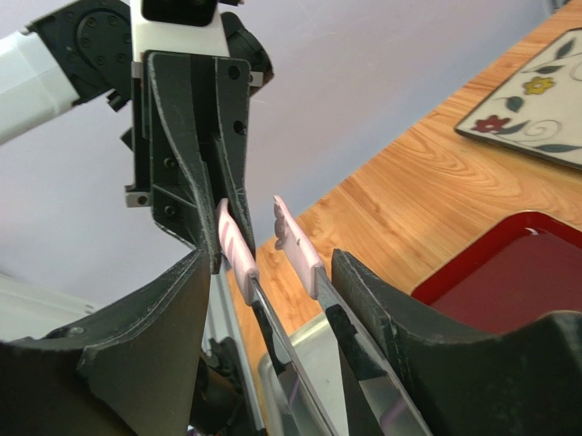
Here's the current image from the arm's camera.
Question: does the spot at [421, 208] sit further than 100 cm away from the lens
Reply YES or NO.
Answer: NO

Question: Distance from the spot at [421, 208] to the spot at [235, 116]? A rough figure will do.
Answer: 36 cm

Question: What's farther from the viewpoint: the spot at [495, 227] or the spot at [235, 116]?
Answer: the spot at [495, 227]

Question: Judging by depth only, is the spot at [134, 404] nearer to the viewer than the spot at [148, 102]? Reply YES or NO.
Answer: YES

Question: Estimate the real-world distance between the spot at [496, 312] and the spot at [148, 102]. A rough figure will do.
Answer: 34 cm

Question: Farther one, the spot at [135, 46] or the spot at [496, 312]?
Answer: the spot at [496, 312]

